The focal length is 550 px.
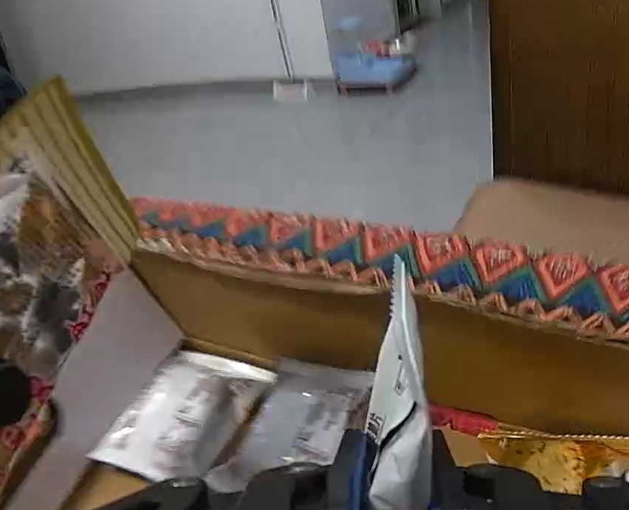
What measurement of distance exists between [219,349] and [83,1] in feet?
11.359

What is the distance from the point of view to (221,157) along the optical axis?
2284 millimetres

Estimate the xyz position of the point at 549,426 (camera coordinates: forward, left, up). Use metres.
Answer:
(0.192, -0.090, -0.065)

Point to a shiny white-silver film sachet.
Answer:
(400, 423)

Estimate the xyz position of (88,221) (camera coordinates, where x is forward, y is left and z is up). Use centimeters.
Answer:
(16.7, 7.3, 1.2)

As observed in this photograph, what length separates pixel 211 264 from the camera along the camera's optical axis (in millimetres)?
240

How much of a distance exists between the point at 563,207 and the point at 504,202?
0.304 feet

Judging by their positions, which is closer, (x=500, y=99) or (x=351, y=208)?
(x=500, y=99)

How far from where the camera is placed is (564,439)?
16.9 cm

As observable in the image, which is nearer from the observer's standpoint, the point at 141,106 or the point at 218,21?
the point at 218,21

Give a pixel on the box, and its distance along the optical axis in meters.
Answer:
[540, 363], 0.179 meters

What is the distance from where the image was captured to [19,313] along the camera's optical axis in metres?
0.153

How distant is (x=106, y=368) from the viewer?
0.820 feet

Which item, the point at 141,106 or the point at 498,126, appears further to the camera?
the point at 141,106

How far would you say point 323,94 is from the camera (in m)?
2.598

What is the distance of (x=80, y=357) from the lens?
0.242 metres

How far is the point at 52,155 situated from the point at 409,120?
2.170 meters

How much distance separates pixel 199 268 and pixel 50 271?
0.298 ft

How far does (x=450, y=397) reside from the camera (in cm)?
21.0
